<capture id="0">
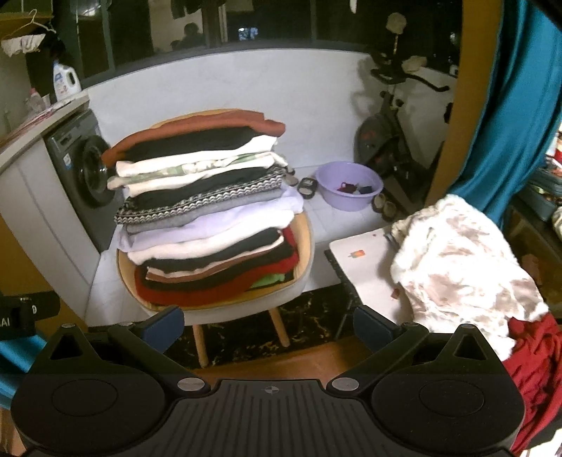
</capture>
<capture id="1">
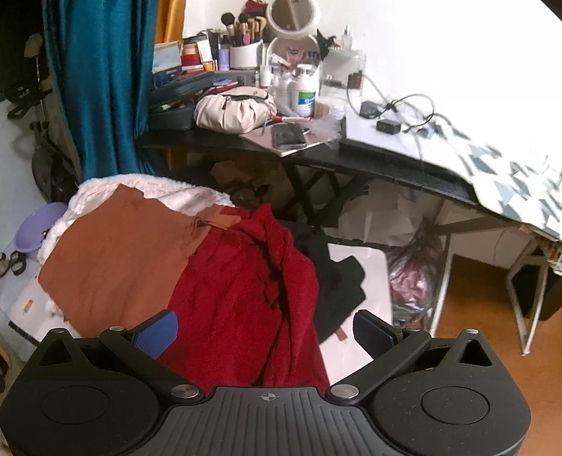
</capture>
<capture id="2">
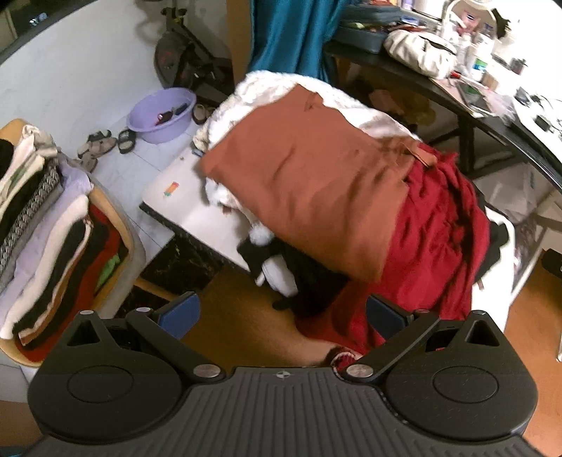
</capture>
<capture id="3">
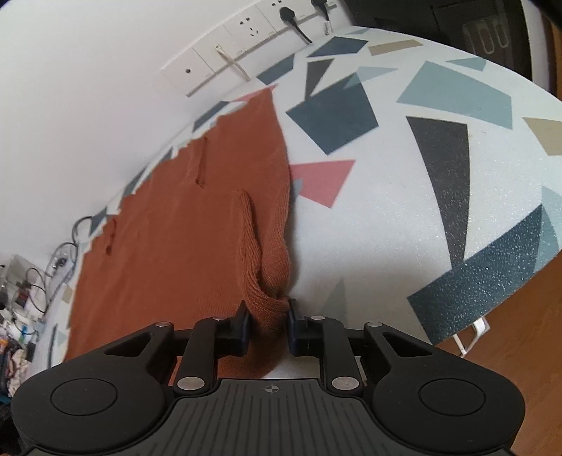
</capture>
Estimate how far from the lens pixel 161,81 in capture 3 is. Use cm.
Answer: 49.0 centimetres
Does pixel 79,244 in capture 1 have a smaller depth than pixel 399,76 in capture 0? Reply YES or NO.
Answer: YES
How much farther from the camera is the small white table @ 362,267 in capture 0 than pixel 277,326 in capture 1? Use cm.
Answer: 20.1 centimetres
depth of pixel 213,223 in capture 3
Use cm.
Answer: 23.8 centimetres
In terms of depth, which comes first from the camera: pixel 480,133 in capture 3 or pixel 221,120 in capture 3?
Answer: pixel 480,133 in capture 3
